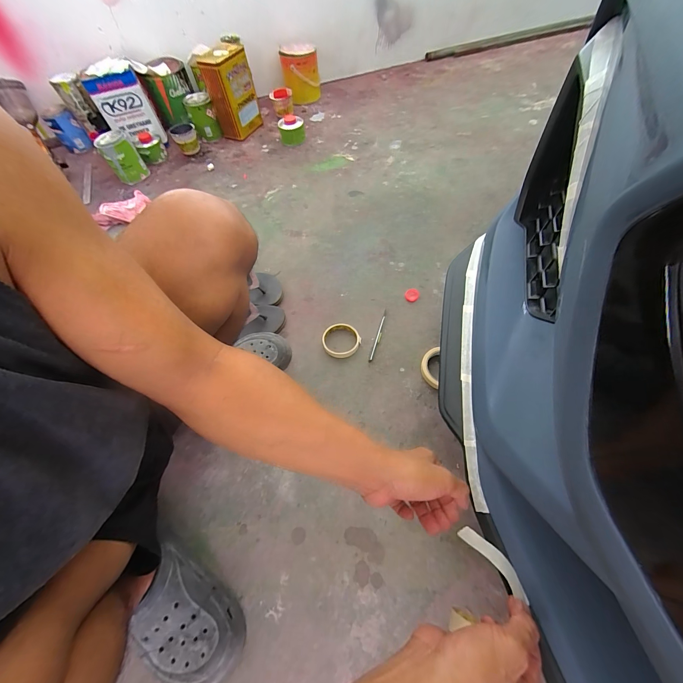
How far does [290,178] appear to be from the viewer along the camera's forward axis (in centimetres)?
101.7

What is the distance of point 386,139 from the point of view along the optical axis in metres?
1.10

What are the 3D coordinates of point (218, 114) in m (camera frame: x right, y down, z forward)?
(-0.467, -0.863, 1.121)

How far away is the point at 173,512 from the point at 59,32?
5.414ft

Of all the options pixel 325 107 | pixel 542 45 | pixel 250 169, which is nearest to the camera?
pixel 250 169

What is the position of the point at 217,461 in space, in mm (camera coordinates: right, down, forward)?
(-246, 237, 585)

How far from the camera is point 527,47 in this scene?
4.731ft

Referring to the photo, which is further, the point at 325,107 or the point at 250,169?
the point at 325,107

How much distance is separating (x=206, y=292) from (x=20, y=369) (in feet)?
0.63

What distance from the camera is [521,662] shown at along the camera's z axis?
23.9cm

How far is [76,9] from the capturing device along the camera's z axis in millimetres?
1034

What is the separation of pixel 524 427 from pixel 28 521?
1.363 feet

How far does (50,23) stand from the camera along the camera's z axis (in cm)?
103.2

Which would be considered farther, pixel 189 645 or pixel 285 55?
pixel 285 55

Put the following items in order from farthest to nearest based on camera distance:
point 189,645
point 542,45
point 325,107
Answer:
point 542,45 > point 325,107 > point 189,645

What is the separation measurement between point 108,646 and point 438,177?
3.889 feet

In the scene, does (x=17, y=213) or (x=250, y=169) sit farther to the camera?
(x=250, y=169)

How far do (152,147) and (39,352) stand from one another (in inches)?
52.19

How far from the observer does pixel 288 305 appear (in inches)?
29.90

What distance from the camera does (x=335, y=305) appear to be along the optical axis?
29.54 inches

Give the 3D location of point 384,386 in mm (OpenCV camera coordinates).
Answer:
(93, 97, 642)

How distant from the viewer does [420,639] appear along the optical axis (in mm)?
265

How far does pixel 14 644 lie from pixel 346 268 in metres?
0.77
